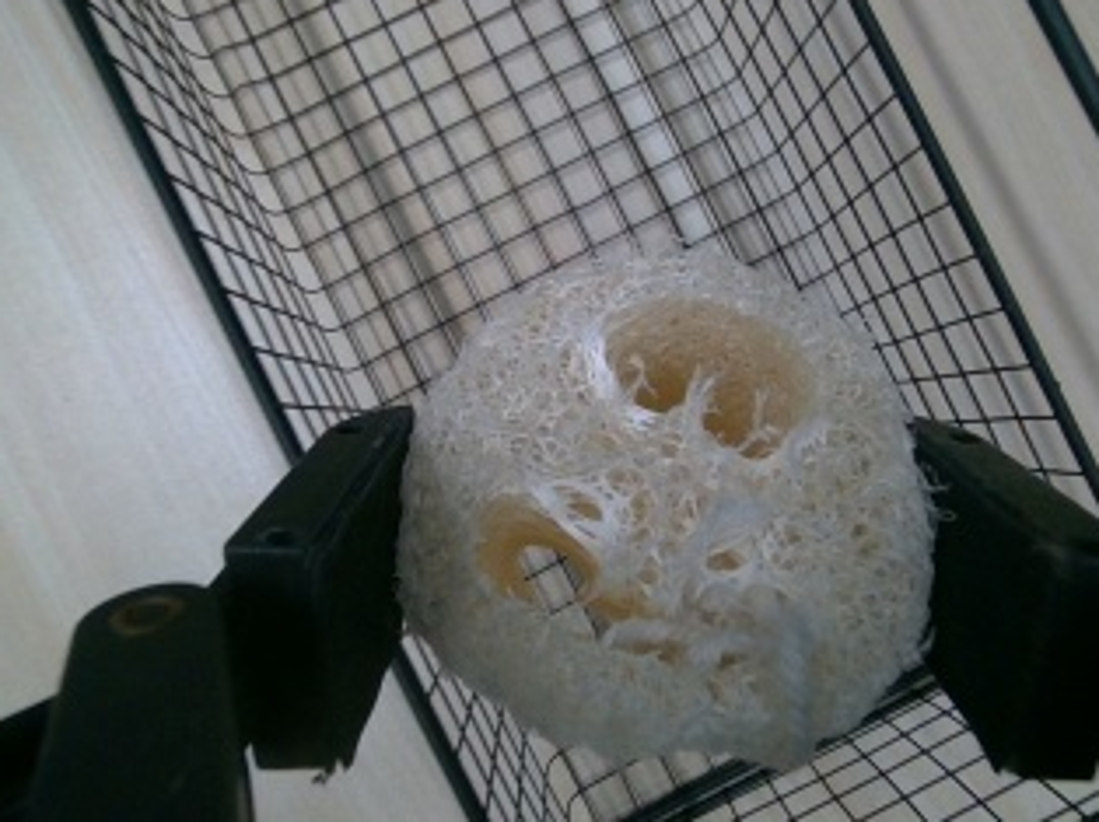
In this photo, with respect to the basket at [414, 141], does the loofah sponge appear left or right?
right

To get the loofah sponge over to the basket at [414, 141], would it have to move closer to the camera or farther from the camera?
farther

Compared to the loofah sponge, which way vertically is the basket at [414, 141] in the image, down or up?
up

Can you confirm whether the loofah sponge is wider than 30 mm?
yep

